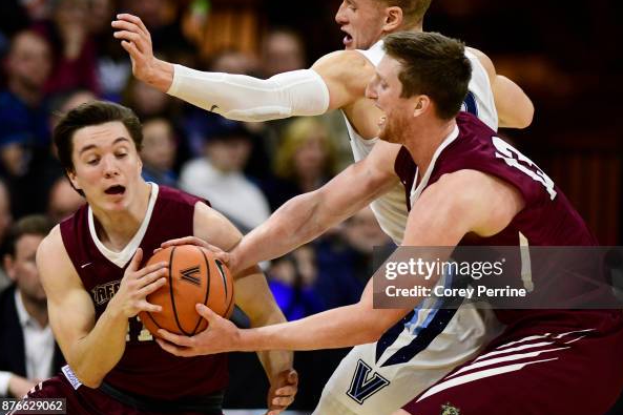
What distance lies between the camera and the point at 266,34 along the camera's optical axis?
1881 centimetres

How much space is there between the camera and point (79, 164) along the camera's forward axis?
8.43 metres

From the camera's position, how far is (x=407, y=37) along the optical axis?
754 cm

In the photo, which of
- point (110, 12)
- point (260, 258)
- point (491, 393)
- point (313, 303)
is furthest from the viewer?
point (110, 12)

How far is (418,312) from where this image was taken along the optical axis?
28.1 ft

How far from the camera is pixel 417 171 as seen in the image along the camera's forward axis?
25.7ft

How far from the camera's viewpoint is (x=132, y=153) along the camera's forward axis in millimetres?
8497

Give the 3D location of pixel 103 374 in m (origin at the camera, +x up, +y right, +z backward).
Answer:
(-0.62, -0.78, -8.15)

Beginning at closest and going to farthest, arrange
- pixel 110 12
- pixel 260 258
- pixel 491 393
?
pixel 491 393 < pixel 260 258 < pixel 110 12

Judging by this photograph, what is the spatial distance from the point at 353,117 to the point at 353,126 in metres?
0.11

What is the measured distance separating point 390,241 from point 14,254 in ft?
10.7

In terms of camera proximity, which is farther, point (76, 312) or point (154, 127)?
point (154, 127)

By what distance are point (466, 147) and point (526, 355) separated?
74cm

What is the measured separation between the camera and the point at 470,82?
833cm

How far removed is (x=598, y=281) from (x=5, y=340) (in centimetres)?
432

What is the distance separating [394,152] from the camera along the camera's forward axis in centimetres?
828

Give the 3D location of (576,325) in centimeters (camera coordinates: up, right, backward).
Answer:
(-40, 91, -747)

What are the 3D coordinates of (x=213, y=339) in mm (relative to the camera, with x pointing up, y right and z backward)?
(-451, -333, -7421)

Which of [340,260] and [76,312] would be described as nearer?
[76,312]

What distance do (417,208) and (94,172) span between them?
163cm

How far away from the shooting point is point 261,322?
8841 mm

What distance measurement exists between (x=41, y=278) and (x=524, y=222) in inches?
82.4
